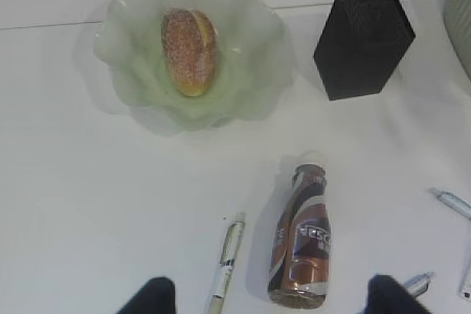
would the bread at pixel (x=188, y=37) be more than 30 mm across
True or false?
true
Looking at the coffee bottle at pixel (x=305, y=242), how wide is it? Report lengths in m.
Around 0.054 m across.
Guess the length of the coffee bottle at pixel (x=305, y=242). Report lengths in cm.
It's about 15.0 cm long.
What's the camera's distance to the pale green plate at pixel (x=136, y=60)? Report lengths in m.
Somewhere near 0.607 m.
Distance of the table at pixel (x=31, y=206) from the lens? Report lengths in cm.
Approximately 52.5 cm.
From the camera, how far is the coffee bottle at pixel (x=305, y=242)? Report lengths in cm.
Roughly 49.4 cm from the viewpoint.
